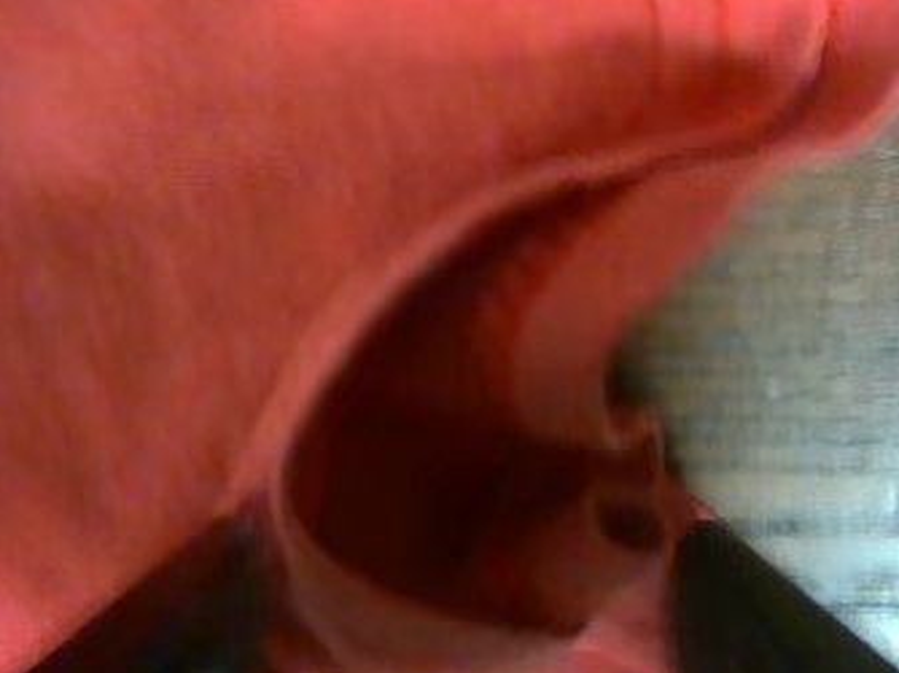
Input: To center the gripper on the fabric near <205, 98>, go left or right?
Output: From what I can see, left.
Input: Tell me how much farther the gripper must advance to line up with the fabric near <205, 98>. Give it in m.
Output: About 0.021 m.
